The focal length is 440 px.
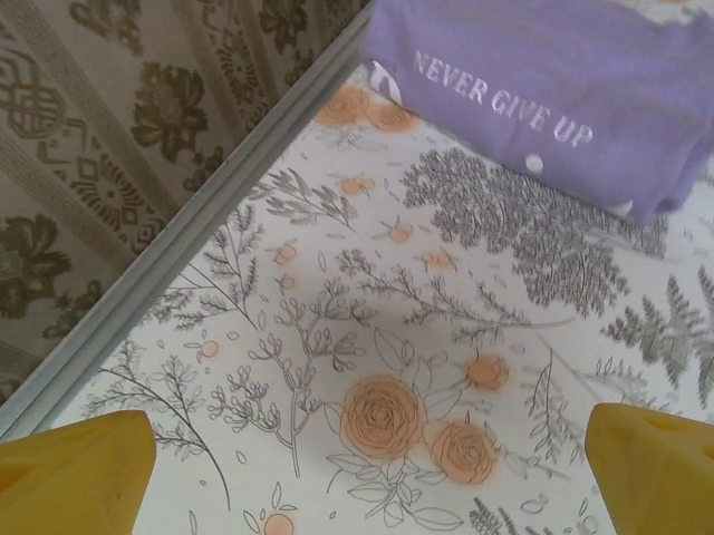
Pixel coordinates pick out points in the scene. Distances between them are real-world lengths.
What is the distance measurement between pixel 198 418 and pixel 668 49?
336 mm

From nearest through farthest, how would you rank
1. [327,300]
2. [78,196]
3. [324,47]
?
[327,300], [78,196], [324,47]

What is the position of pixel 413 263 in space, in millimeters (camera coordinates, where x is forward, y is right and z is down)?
(248, 30, -3)

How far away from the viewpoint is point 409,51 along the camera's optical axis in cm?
26.9

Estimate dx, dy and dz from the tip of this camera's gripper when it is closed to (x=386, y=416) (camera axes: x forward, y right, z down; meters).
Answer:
(0.114, 0.010, 0.036)

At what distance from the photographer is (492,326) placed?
0.226 meters

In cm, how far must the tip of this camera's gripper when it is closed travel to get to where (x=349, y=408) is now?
12.2

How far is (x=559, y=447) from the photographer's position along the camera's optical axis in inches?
7.67

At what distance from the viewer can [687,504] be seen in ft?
0.219

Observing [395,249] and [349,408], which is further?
[395,249]

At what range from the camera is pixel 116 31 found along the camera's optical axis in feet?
0.809

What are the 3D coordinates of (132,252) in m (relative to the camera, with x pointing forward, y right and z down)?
(0.318, -0.168, -0.012)

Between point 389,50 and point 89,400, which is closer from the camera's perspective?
point 89,400

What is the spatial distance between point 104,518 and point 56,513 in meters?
0.014

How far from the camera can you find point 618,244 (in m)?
0.244

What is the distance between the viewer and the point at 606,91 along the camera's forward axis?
24.3cm

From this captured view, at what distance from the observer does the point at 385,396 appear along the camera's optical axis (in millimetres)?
212

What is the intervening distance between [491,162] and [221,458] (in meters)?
0.231

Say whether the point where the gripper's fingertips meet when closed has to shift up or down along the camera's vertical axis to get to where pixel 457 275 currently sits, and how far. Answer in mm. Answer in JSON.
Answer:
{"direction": "up", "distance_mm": 30}

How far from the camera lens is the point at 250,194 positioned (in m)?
0.282

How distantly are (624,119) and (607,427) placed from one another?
0.199 meters

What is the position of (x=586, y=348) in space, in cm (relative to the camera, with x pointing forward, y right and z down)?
(21.6, 11.3, 4.0)

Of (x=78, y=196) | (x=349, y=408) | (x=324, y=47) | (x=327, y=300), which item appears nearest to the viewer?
(x=349, y=408)

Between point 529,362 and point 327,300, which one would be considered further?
point 327,300

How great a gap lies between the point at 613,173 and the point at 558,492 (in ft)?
0.515

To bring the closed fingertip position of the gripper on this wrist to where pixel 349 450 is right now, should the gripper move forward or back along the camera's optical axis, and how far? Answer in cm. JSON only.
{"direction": "forward", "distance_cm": 10.7}
